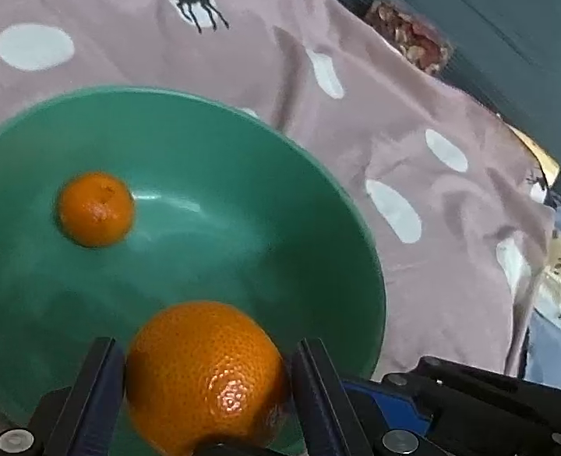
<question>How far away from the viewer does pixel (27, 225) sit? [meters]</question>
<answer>0.237 meters</answer>
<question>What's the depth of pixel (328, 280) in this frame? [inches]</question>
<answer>10.5 inches</answer>
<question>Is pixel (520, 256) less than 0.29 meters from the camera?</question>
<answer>no</answer>
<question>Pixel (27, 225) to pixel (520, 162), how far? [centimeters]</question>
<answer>59.9 centimeters</answer>
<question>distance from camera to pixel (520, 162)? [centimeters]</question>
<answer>59.8 centimeters</answer>
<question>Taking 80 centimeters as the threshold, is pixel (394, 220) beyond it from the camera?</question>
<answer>no</answer>
